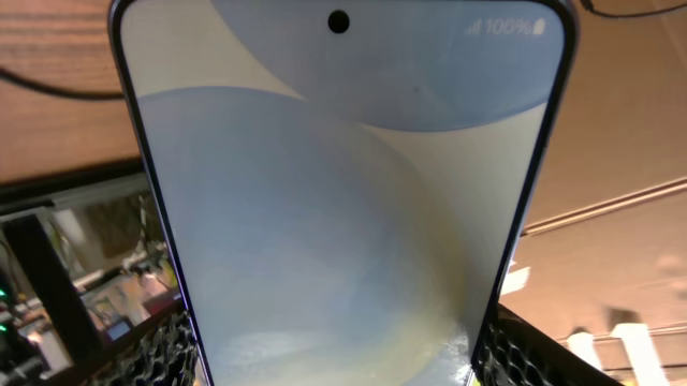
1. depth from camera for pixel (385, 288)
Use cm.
7.9 cm from the camera.
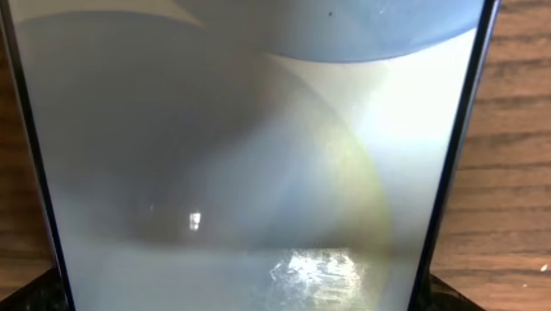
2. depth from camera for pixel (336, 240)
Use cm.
7.8 cm from the camera.
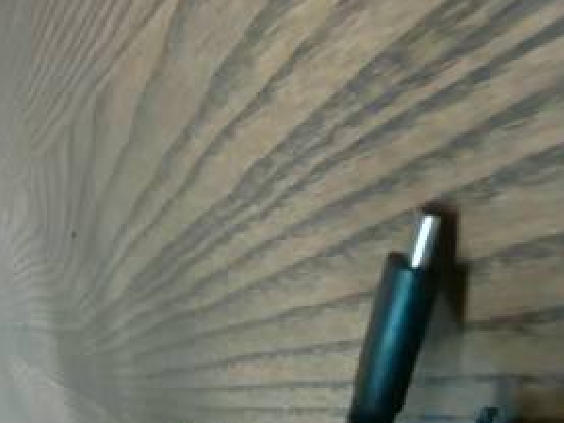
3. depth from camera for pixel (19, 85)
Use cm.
31.3 cm from the camera.
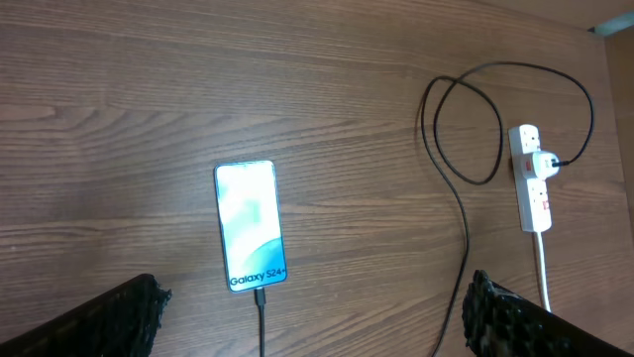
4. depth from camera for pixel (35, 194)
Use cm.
32.9 cm from the camera.
